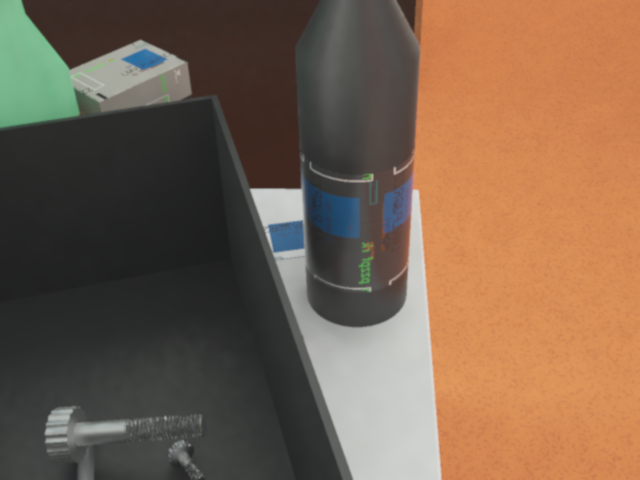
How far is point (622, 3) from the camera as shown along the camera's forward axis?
114.88 inches

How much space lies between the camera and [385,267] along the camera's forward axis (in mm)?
661

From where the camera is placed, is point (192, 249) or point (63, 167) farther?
point (192, 249)

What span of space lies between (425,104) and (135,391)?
1.891 meters

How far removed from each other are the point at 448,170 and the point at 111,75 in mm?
1528

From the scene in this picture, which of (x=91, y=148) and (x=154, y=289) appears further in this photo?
(x=154, y=289)

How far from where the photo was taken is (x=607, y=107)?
236.9 cm

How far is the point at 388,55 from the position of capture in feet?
1.806

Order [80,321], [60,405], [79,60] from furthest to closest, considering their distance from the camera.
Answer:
[79,60]
[80,321]
[60,405]

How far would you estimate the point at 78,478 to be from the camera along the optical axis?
0.572m

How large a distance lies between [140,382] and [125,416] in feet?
0.111

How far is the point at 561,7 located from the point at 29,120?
2.605 meters

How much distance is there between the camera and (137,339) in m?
0.687

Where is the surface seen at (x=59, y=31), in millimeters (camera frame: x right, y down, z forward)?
(-356, -285, 1134)

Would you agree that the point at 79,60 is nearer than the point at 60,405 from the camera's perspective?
No

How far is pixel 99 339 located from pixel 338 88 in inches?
11.77

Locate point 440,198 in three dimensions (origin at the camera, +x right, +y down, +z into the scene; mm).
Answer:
(298, -103, 2050)

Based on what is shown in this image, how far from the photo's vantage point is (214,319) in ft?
2.307

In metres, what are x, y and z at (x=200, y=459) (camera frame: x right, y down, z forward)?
(-0.085, 0.157, 0.593)

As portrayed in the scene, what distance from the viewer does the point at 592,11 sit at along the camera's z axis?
287.3 centimetres

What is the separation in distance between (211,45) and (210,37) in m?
0.012

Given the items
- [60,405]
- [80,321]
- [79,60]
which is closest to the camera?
[60,405]

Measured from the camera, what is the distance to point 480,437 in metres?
1.488
